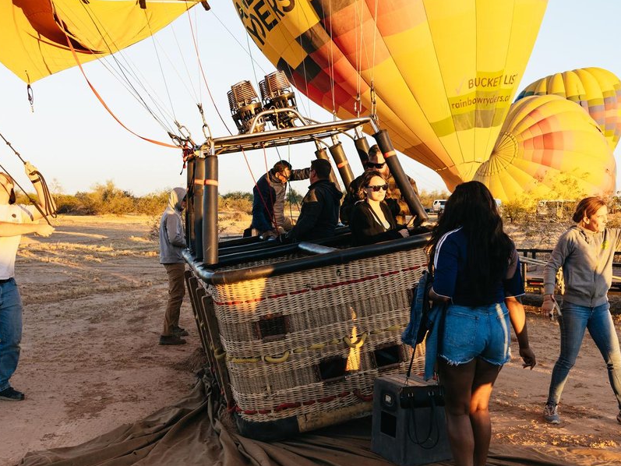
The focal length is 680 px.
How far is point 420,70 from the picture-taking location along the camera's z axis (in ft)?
40.6

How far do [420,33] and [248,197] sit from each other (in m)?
43.2

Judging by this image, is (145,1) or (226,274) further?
(145,1)

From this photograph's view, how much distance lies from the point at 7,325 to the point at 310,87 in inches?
362

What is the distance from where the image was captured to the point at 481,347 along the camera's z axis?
3.33 metres

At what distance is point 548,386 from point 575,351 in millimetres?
1106

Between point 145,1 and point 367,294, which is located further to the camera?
point 145,1

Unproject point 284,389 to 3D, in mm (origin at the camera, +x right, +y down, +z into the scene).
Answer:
(-160, 992, 4329)

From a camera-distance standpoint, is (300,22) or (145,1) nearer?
(145,1)

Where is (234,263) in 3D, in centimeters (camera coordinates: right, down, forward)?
(-62, 25, 579)

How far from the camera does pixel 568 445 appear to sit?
422 cm

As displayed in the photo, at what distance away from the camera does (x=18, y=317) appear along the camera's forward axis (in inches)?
232

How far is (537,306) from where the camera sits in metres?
9.83

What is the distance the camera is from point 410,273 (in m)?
4.53

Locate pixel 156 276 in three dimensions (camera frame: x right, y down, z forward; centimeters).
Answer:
(-306, 88, 1413)

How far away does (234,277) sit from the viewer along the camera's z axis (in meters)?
4.07

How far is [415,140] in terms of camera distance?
13814 mm

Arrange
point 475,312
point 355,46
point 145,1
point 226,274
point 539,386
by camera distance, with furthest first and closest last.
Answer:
point 355,46 > point 145,1 > point 539,386 > point 226,274 > point 475,312

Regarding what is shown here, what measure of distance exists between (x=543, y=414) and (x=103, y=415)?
3408 millimetres

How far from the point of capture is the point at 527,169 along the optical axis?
1994 cm

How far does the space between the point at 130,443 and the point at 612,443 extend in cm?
319

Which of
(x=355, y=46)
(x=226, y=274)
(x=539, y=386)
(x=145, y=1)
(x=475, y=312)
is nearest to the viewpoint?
(x=475, y=312)

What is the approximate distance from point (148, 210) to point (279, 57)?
2947 cm
